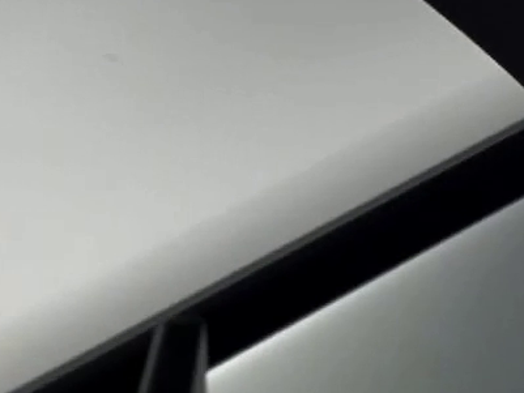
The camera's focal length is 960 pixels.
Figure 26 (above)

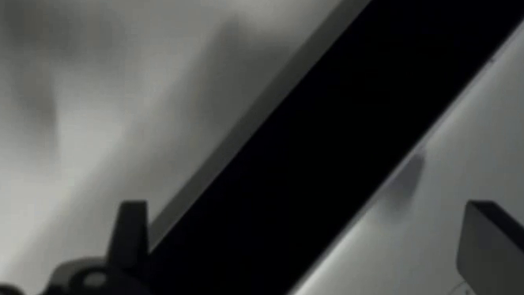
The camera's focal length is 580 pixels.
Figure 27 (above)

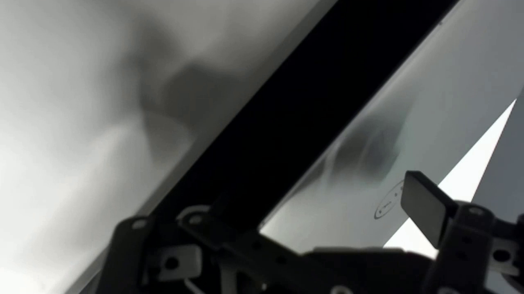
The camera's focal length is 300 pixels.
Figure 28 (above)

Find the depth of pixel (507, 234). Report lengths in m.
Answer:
~0.111 m.
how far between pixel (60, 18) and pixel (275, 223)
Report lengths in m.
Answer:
~0.116 m.
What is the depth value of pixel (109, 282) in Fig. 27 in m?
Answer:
~0.111 m.
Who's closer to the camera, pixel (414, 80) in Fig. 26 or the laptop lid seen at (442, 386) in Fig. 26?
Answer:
Pixel (414, 80) in Fig. 26.
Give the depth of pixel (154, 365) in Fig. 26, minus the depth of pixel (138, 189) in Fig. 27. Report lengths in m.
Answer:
-0.047 m.
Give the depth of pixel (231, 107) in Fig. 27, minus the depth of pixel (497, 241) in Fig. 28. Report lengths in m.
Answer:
0.083 m.
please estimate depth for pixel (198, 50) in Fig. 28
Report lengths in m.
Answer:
~0.127 m.
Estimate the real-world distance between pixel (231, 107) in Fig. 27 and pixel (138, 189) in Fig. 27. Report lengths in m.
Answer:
~0.041 m.
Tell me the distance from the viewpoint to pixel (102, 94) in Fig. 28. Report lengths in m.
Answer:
~0.117 m.
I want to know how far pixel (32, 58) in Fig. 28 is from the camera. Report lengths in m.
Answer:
~0.100 m.
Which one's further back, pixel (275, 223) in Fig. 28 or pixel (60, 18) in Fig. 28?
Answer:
Pixel (275, 223) in Fig. 28.
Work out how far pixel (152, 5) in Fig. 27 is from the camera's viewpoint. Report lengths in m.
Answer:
~0.164 m.
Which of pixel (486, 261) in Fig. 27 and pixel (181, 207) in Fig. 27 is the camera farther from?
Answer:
Pixel (181, 207) in Fig. 27.
